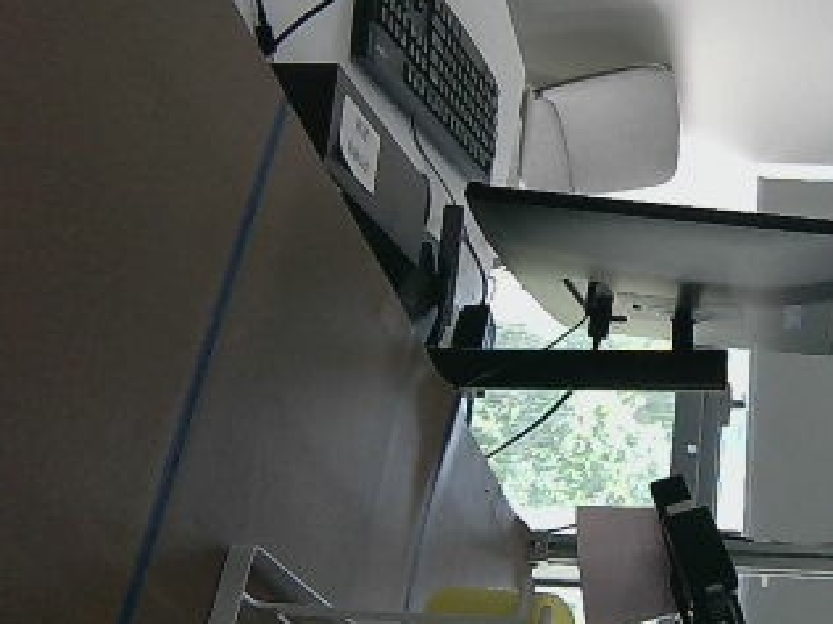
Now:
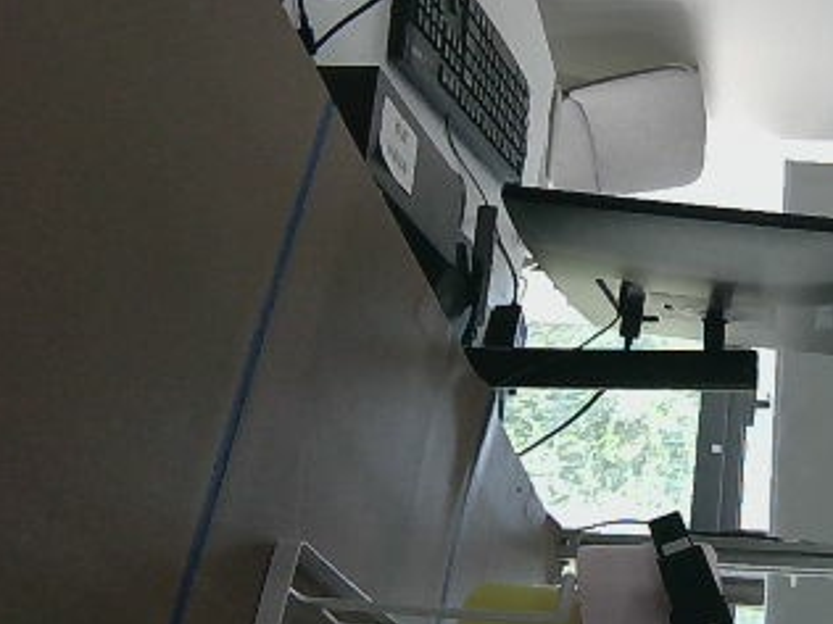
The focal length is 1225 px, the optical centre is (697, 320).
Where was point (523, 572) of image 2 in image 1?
[491, 574]
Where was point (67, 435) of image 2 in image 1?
[5, 439]
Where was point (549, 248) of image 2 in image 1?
[516, 249]
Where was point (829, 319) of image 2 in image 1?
[797, 319]
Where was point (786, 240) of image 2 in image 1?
[756, 240]
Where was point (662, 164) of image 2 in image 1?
[636, 164]
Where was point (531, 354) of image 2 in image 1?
[498, 355]
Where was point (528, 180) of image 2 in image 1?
[497, 180]
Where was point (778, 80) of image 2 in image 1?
[752, 80]
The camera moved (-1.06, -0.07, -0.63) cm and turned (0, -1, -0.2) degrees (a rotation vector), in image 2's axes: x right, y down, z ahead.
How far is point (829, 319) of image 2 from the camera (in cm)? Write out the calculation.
In image 1: (797, 319)
Lens distortion: small
Corrected for the turn = (797, 319) rotated by (0, 1, 0.2) degrees = (819, 319)
Disparity in x = 819 - 829 = -10 px
Pixels from centre = 819 - 697 = 122 px
Depth = (focal length · move right - pixels from centre · move ahead) / disparity = (1225 · (-1.06) - 122 · (-0.63)) / (-10) = (-1298.5 - (-76.86)) / (-10) = -1221.64 / (-10) = 122.2 cm
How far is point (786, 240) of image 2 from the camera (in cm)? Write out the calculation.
In image 1: (756, 240)
Lens distortion: small
Corrected for the turn = (756, 240) rotated by (0, 1, 0.2) degrees = (778, 240)
Disparity in x = 778 - 786 = -8 px, too small to triangulate
Depth by eye ≈ 98.6 cm
